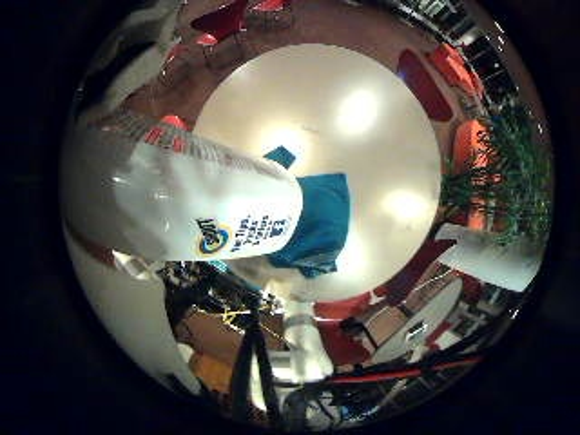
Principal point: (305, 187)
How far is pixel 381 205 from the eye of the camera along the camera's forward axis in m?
0.389

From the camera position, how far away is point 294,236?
10.17 inches

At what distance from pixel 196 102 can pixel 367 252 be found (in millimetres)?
1622

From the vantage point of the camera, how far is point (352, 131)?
0.398 meters

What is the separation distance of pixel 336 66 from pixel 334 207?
1.669 feet

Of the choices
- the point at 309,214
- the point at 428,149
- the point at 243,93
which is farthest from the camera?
the point at 428,149

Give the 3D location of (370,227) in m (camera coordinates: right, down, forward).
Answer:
(0.191, 0.145, 0.381)

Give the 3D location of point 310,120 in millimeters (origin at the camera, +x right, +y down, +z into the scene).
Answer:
(8, -178, 388)

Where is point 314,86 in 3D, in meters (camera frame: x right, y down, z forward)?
(0.021, -0.314, 0.400)

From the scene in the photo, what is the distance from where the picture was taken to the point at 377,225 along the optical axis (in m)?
0.383

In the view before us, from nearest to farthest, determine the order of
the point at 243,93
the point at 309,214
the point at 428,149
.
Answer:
the point at 309,214, the point at 243,93, the point at 428,149

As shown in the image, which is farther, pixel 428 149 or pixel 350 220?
pixel 428 149

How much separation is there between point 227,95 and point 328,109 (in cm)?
34.6

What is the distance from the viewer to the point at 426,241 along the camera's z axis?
0.565m

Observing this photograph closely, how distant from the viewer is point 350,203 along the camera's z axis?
379mm

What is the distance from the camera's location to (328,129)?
15.41 inches

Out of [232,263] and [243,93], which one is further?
[243,93]

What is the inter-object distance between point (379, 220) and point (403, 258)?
19.9 cm

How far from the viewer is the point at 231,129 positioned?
1.190ft

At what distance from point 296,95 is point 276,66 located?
164mm

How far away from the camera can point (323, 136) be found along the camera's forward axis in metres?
0.388

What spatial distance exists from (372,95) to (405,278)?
32.13 inches
